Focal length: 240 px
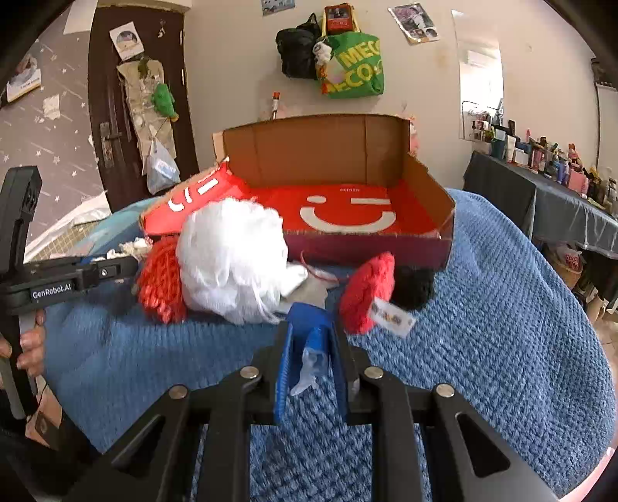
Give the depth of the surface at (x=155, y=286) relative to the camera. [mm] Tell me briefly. Around 158 mm.
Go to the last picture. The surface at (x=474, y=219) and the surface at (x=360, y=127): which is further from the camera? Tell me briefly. The farther one is the surface at (x=360, y=127).
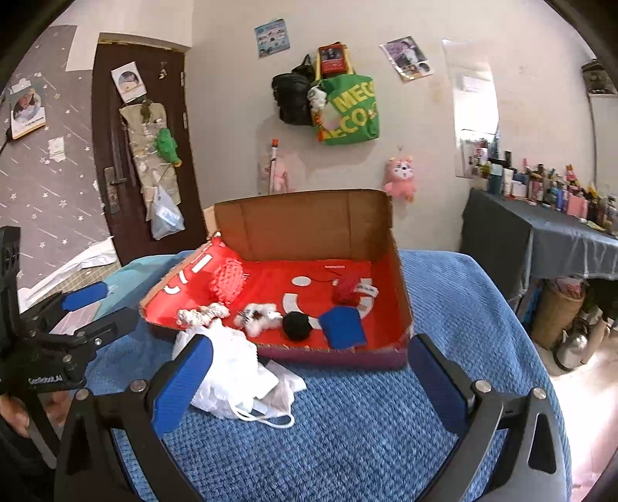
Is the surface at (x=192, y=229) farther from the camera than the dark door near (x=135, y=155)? Yes
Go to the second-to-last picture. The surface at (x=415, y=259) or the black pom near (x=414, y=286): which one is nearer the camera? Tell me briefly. It looks like the black pom near (x=414, y=286) is nearer.
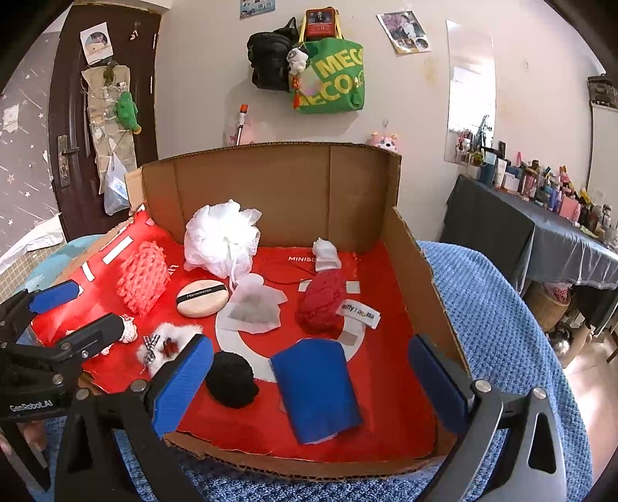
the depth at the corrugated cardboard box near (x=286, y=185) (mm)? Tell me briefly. 269 mm, roughly.
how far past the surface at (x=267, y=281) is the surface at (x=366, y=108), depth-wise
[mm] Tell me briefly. Close to 672 mm.
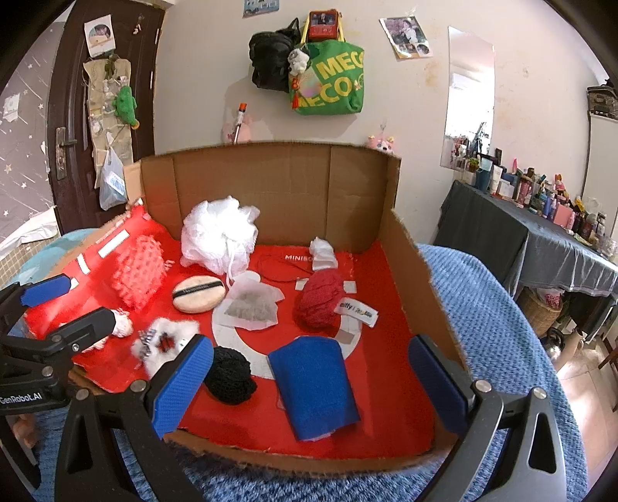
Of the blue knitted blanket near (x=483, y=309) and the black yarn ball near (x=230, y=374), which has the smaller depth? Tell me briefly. The black yarn ball.
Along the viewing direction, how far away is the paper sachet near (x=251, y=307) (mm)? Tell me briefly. Somewhere near 202 mm.
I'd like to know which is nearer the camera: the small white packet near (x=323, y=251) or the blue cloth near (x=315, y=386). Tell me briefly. Closer: the blue cloth
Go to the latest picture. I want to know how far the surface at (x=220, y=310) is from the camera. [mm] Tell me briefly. Its depth is about 204 mm.
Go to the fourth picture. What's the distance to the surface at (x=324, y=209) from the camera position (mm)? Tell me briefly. Close to 282 mm.
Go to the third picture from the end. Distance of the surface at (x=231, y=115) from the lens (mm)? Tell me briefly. 1240 mm.
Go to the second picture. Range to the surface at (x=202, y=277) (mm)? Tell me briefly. Estimated at 407 mm.
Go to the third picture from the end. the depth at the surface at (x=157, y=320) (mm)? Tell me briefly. It's 302 mm away.
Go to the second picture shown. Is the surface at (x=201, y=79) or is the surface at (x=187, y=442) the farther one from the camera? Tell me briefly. The surface at (x=201, y=79) sits farther back.
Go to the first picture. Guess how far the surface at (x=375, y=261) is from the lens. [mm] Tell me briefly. Depth: 173 mm.
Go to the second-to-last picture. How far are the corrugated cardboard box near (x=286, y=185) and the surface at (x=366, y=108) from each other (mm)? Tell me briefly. It's about 986 mm.
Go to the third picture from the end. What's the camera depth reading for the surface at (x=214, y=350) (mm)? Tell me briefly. Roughly 177 mm.
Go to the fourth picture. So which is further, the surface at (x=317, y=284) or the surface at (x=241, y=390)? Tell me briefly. Looks like the surface at (x=317, y=284).
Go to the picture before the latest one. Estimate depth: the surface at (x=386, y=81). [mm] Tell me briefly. Roughly 827 mm.
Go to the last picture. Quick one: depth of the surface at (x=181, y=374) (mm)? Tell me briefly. Its depth is about 75 mm.
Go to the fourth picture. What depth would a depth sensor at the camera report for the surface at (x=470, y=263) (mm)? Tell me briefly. Depth: 313 mm.
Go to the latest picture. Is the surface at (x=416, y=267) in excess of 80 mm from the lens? Yes
